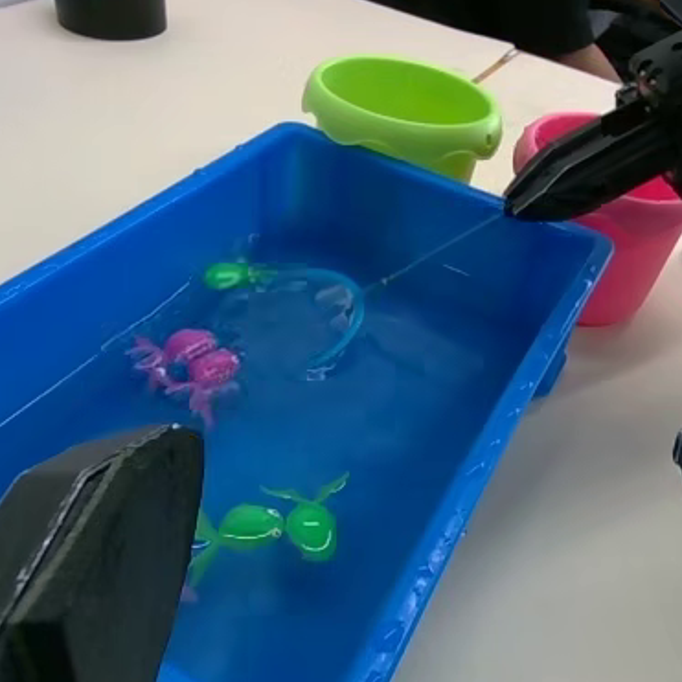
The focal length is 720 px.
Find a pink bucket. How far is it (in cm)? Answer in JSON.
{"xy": [647, 221], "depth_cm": 35.3}
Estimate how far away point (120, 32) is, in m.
0.625
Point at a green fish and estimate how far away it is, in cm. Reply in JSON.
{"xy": [311, 524], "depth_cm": 26.0}
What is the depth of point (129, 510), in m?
0.073
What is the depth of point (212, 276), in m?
0.352
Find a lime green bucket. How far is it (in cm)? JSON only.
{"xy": [434, 133], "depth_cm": 37.4}
